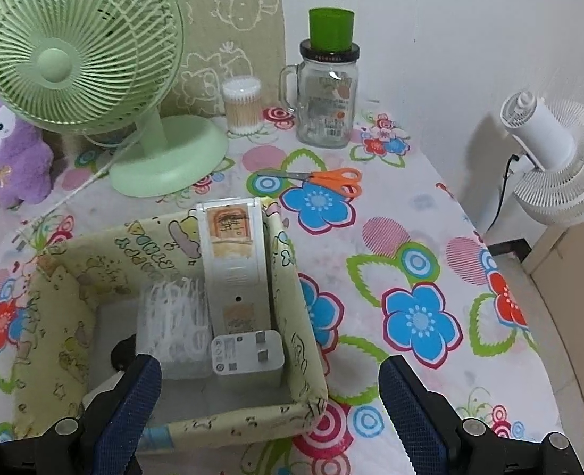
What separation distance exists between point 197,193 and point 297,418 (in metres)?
0.300

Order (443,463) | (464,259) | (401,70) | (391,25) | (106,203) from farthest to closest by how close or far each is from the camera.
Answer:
(401,70), (391,25), (106,203), (464,259), (443,463)

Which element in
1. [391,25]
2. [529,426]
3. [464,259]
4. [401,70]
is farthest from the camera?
[401,70]

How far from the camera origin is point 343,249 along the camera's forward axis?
32.7 centimetres

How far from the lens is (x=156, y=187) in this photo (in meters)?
0.380

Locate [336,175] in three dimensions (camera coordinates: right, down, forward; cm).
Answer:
(5.6, -7.7, 39.9)

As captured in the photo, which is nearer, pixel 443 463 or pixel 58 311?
pixel 443 463

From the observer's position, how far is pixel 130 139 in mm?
430

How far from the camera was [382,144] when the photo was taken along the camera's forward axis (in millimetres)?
447

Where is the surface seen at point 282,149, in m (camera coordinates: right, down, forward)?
(-0.012, -0.119, 0.434)

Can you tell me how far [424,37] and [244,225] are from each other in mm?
499

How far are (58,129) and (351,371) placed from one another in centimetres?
36.5

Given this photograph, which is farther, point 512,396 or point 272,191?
point 272,191

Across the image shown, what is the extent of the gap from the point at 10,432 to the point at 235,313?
0.274 m

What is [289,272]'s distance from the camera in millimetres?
197

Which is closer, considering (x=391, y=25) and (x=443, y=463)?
(x=443, y=463)

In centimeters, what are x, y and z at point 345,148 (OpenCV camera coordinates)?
(7.4, -12.3, 43.8)

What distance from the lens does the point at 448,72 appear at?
52.5 cm

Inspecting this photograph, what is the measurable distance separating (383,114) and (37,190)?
557 millimetres

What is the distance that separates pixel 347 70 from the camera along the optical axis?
0.350m

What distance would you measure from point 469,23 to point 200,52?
1.560 ft

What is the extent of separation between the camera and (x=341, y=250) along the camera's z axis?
1.073ft

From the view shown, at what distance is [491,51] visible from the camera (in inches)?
19.33
